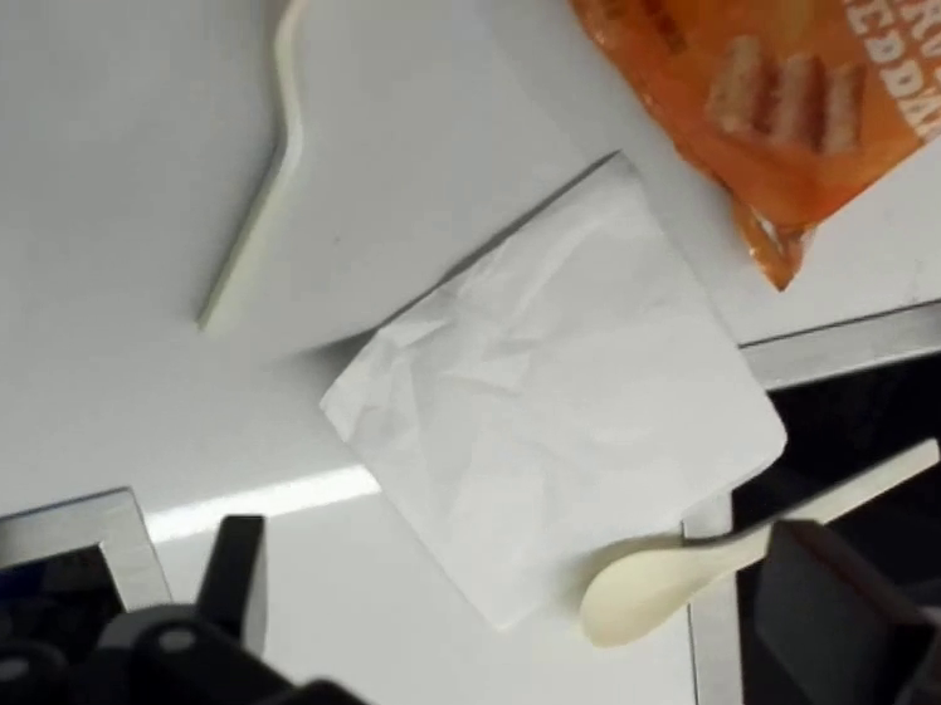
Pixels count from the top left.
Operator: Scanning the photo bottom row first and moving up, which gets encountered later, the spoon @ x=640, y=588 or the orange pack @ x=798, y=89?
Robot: the orange pack
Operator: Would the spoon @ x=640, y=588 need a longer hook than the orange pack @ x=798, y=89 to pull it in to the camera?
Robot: yes
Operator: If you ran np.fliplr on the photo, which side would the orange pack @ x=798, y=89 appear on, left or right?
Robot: left
